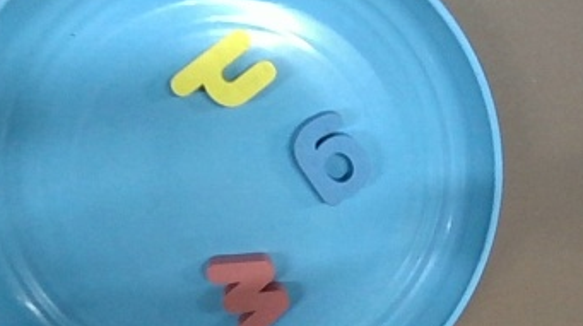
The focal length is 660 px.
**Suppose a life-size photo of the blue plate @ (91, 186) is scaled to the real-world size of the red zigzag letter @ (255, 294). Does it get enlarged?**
no

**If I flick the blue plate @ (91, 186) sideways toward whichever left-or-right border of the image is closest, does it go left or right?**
left

